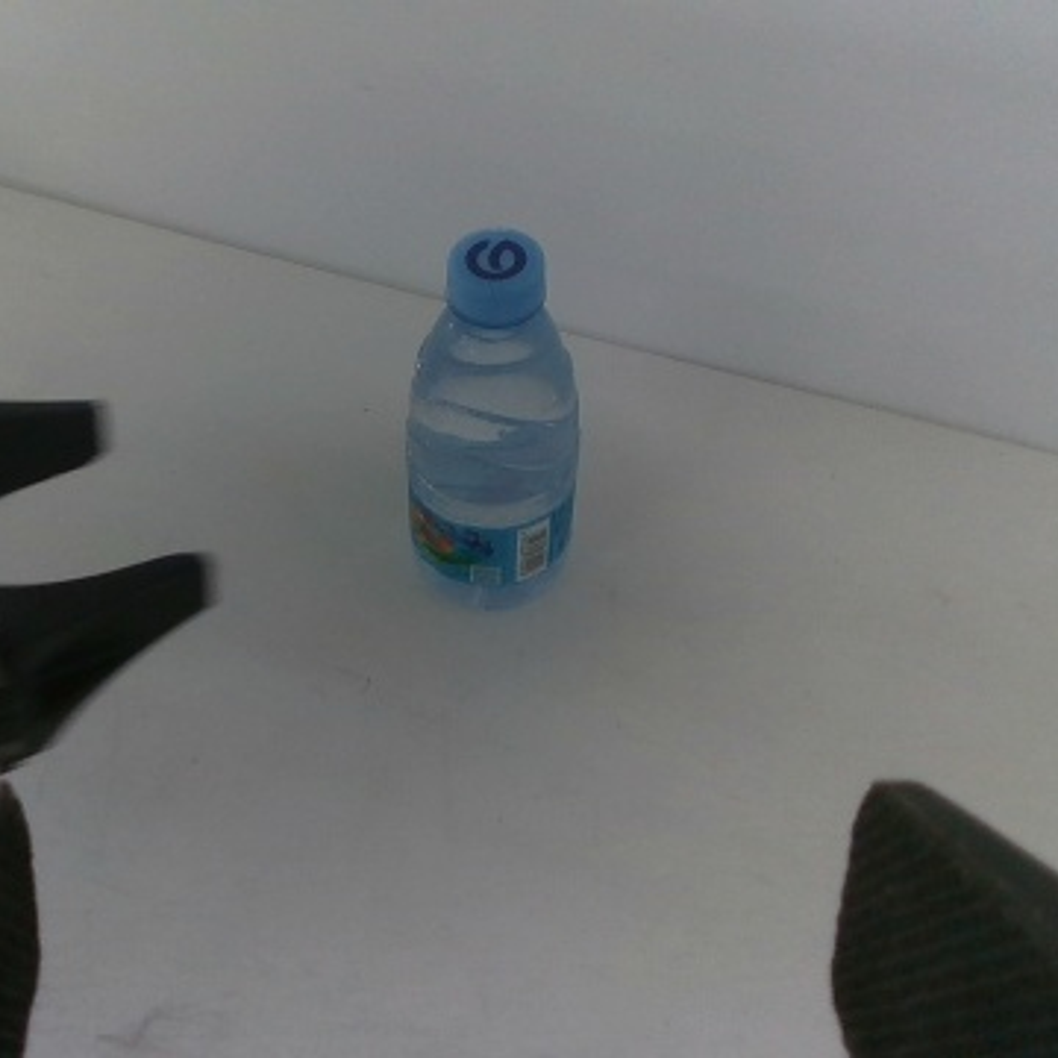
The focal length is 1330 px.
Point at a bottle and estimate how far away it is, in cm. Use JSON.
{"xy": [492, 430], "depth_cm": 44.6}
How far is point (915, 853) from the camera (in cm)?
10.3
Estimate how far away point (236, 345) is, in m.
0.639
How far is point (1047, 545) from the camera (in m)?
0.543
